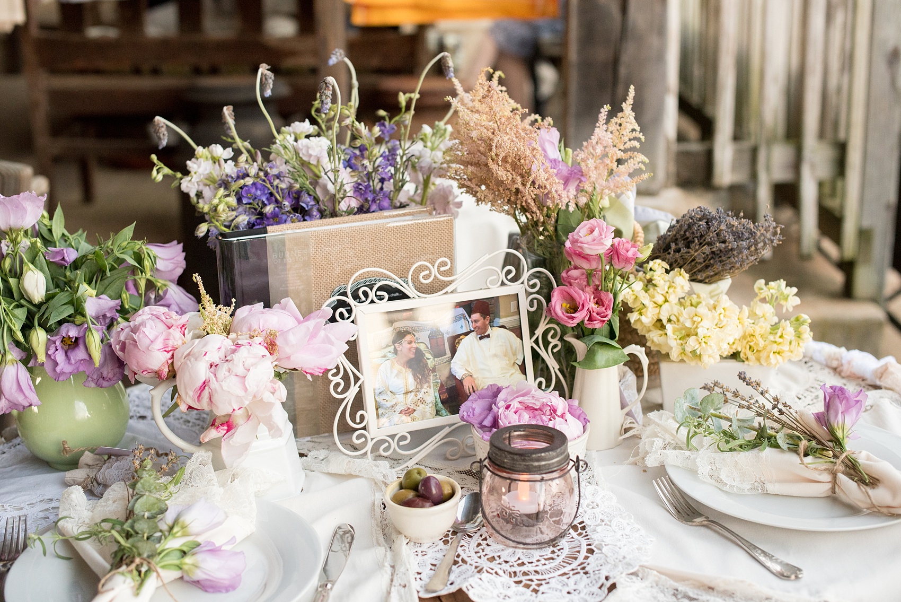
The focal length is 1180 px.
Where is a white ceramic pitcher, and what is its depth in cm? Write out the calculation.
Pixel: (257, 454)
Opposite edges: (150, 407), (303, 476)
Apparent span = √((303 − 150)² + (476 − 407)²) = 168 px
Actual span ≈ 15.0 cm
Depth = focal length × actual span / apparent span = 1180 × 15.0 / 168 = 105.4 cm
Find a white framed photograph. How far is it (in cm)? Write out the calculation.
Pixel: (440, 355)
Opposite edges: (362, 387), (526, 315)
Apparent span = √((526 − 362)² + (387 − 315)²) = 179 px
Actual span ≈ 17.3 cm
Depth = focal length × actual span / apparent span = 1180 × 17.3 / 179 = 114.0 cm
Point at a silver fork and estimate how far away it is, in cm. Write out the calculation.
Pixel: (703, 520)
Opposite edges: (654, 488), (800, 577)
Apparent span = √((800 − 654)² + (577 − 488)²) = 171 px
Actual span ≈ 14.7 cm
Depth = focal length × actual span / apparent span = 1180 × 14.7 / 171 = 101.4 cm
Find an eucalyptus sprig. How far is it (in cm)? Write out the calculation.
Pixel: (760, 427)
Opposite edges: (676, 400), (877, 479)
Apparent span = √((877 − 676)² + (479 − 400)²) = 216 px
Actual span ≈ 19.6 cm
Depth = focal length × actual span / apparent span = 1180 × 19.6 / 216 = 107.1 cm
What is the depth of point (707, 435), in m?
1.068
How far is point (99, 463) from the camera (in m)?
1.091
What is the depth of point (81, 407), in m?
1.103
